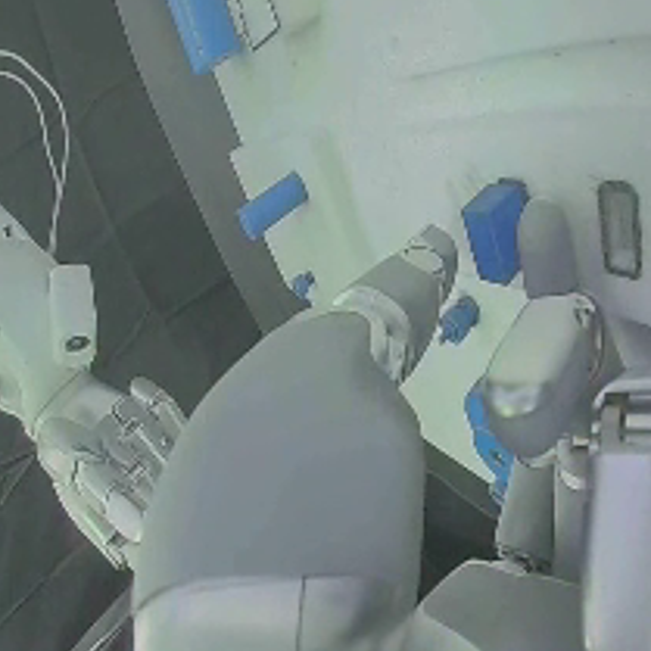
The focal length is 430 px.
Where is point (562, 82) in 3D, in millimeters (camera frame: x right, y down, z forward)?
(58, -52, 89)

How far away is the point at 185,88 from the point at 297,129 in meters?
0.271

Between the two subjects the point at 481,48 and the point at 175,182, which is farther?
the point at 175,182

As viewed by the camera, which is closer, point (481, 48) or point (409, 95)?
point (481, 48)

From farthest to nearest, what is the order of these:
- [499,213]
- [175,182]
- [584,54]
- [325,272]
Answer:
[175,182] → [325,272] → [499,213] → [584,54]

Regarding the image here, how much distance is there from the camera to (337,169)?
21.5 cm

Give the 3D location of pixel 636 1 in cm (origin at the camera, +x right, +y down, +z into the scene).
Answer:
(5.8, -5.5, 5.9)

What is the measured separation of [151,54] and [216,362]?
90.2 centimetres

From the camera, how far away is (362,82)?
163 millimetres

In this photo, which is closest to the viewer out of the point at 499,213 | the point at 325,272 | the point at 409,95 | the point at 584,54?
the point at 584,54

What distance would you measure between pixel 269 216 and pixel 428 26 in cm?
13.5

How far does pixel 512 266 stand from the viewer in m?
0.116

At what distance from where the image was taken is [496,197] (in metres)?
0.111

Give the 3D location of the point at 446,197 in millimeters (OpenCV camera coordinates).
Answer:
(44, -39, 150)

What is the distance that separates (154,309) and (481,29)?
1.184 meters

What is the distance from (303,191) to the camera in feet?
0.791

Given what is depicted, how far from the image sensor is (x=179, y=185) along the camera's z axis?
1.103 m

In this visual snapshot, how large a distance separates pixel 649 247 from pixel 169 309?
4.010 ft

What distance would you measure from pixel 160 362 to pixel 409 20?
1.214 metres

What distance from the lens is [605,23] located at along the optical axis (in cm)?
6.7

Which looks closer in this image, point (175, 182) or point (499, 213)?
point (499, 213)

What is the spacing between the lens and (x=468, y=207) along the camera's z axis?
0.114m

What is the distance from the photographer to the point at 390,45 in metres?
0.132
